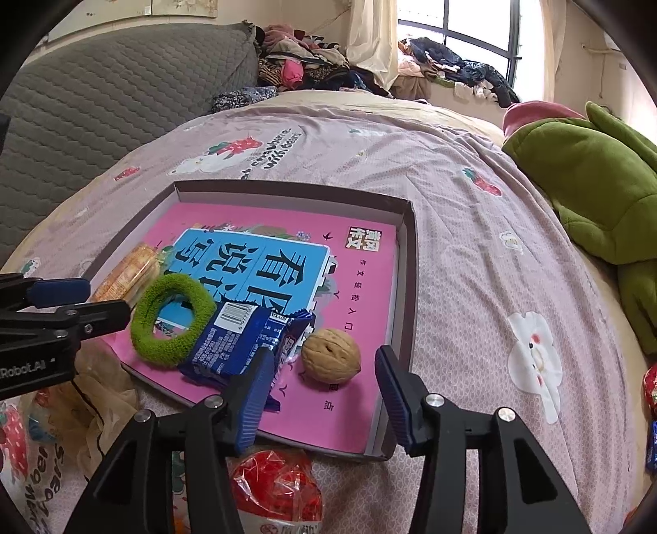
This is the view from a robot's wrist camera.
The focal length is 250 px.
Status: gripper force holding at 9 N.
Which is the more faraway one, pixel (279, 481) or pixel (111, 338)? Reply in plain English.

The more distant is pixel (111, 338).

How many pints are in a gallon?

Eight pints

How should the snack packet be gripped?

Grip it gently so the wrapper doesn't burst or the contents get crushed.

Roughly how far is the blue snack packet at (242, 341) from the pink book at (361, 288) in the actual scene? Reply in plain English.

Estimated: 9.9 centimeters.

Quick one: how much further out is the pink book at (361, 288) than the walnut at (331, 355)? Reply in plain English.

My estimate is 6.2 centimeters.

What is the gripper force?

9 N

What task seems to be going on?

Picking up or sorting small items

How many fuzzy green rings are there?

One

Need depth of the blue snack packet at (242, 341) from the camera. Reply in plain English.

I'd estimate 13.4 centimeters.

